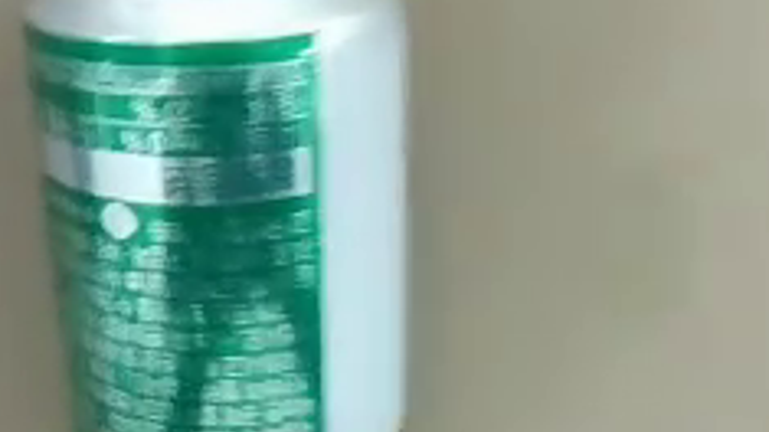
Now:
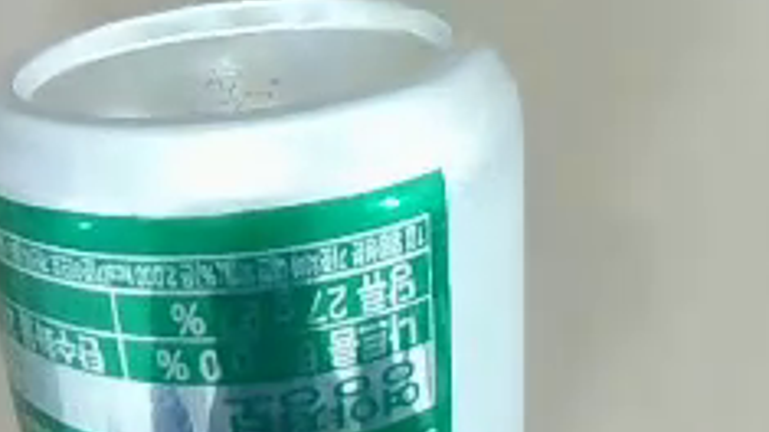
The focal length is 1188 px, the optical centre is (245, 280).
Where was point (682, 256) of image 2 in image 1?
[608, 185]
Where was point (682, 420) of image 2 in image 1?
[601, 364]
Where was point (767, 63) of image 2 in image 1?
out of view
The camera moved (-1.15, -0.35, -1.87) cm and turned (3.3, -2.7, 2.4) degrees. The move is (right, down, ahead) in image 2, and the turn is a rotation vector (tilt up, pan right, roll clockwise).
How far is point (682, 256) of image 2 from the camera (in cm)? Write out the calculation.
Same point in image 1: (608, 185)
Lens distortion: too large to triangulate
Depth ≈ 22.3 cm
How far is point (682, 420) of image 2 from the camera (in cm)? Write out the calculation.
Same point in image 1: (601, 364)
Lens distortion: too large to triangulate
Depth ≈ 23.9 cm
